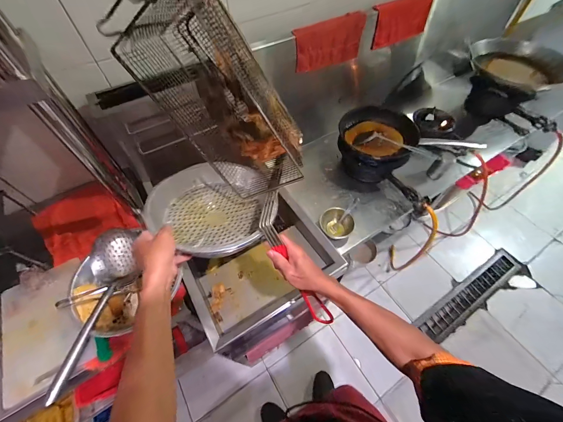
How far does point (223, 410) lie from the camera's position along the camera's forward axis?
4.057 feet

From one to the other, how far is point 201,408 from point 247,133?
1.387 meters

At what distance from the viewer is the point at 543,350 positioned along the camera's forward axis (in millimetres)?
1353

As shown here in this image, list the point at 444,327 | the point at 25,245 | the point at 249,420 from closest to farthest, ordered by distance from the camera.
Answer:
the point at 25,245 < the point at 249,420 < the point at 444,327

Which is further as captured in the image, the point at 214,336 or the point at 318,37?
the point at 318,37

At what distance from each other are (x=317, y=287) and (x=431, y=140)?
0.880m

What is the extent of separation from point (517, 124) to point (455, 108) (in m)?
0.319

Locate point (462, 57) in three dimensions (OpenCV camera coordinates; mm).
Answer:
(1190, -1014, 1666)

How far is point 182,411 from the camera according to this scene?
1223 mm

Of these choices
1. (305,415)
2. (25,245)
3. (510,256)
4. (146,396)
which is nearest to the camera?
(146,396)

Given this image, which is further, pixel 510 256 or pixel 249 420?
pixel 510 256

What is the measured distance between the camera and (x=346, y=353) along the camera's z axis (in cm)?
136.9

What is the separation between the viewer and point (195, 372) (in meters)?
1.299

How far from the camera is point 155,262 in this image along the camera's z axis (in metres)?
0.392

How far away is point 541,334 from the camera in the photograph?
1412 mm

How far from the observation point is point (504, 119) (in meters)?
1.419

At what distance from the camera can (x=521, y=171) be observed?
209.9 centimetres

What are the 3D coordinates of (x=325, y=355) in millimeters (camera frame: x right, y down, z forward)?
(234, 774, 1357)

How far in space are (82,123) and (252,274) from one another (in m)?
0.656

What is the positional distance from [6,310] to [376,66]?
2.144m

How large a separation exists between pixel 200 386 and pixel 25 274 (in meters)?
0.970

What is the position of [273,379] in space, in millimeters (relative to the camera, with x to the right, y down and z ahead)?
(-41, 858, 1290)

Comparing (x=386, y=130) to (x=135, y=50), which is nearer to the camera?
(x=135, y=50)
